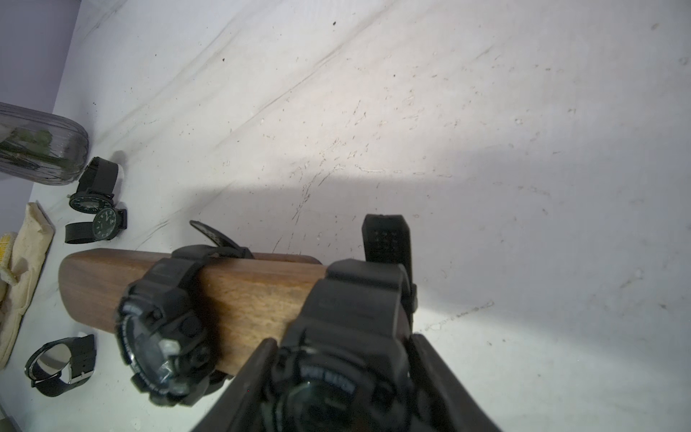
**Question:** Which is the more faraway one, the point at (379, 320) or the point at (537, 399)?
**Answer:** The point at (537, 399)

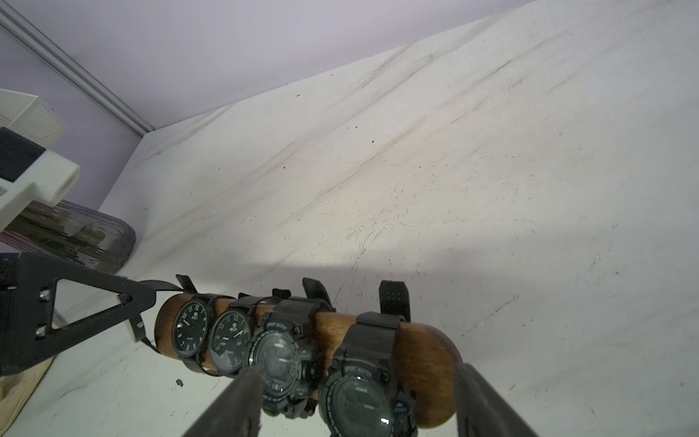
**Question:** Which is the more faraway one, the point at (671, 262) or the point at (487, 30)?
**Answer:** The point at (487, 30)

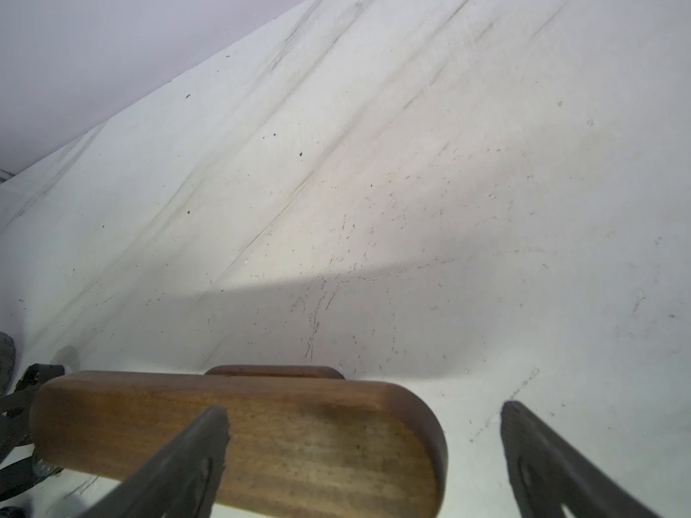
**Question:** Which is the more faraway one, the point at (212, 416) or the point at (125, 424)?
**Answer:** The point at (125, 424)

